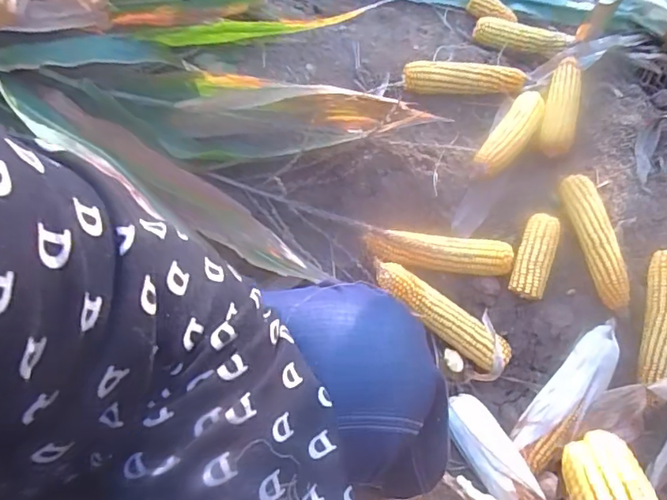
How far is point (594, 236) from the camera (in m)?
0.777
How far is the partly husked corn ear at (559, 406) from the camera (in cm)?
74.4
